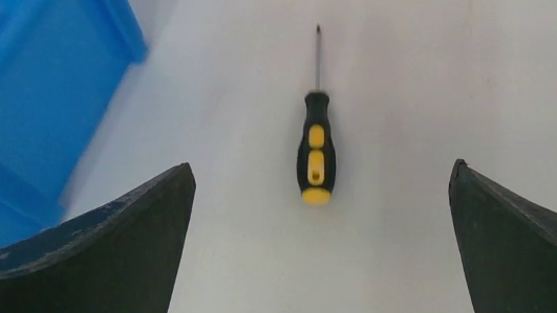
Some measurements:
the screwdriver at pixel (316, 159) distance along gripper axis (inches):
3.2
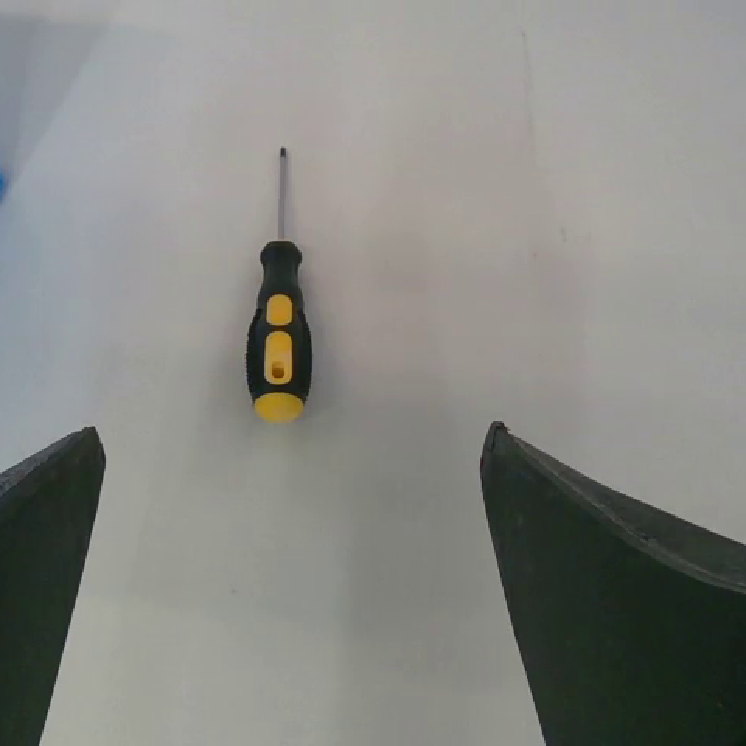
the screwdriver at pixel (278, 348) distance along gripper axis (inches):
3.3
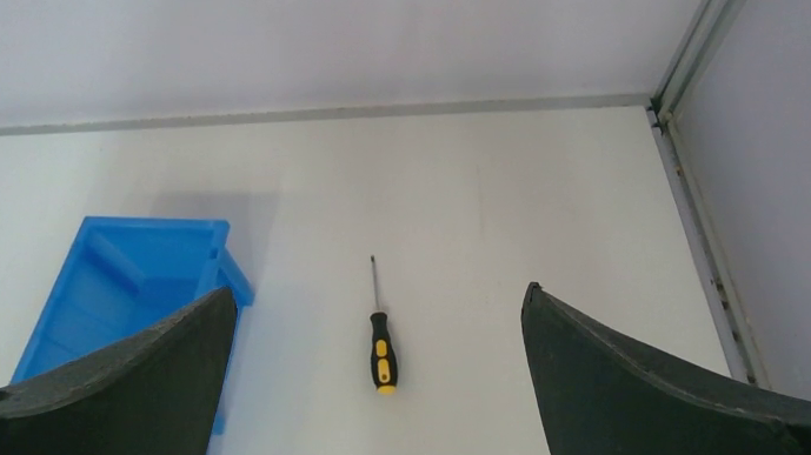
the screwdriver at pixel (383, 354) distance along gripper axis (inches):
5.7
